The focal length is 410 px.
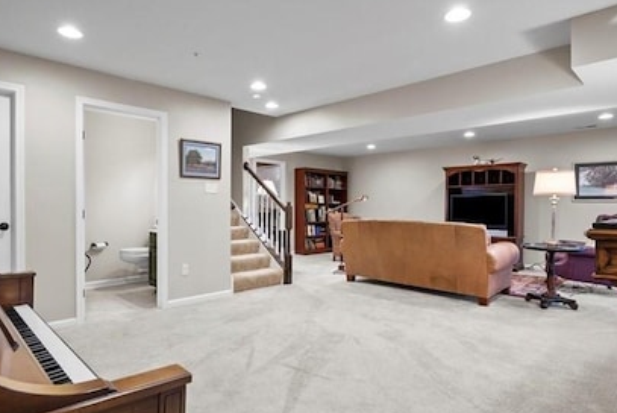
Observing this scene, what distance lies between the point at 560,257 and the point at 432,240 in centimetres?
222

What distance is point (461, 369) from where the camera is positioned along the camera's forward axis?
2552 millimetres

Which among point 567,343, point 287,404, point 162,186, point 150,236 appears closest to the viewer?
point 287,404

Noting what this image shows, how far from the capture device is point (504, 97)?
3.66 metres

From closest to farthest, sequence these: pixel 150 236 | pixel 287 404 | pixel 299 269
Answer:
pixel 287 404, pixel 150 236, pixel 299 269

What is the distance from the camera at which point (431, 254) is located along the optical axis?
456cm

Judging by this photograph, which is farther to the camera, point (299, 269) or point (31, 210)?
point (299, 269)

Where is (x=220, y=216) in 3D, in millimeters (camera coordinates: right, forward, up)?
(-1010, 4618, -114)

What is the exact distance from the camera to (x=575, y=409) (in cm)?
208

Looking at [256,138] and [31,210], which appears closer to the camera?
[31,210]

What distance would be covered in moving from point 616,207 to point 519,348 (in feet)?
15.9

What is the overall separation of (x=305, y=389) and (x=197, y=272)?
97.2 inches

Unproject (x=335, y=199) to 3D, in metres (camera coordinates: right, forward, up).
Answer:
(0.61, 9.44, 0.15)

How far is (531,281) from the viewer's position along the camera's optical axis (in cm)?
547

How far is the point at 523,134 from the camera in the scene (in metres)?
7.08

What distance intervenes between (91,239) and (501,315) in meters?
4.82

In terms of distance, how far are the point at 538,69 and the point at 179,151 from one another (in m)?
3.38

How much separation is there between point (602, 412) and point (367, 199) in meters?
7.35

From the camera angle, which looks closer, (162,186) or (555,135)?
(162,186)

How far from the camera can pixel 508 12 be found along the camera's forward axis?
273 centimetres

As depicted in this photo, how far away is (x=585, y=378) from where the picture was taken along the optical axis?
2445mm

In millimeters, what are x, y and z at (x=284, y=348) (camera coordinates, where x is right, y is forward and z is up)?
(-178, 2890, -1009)

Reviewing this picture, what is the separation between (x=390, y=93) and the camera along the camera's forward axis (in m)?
4.47
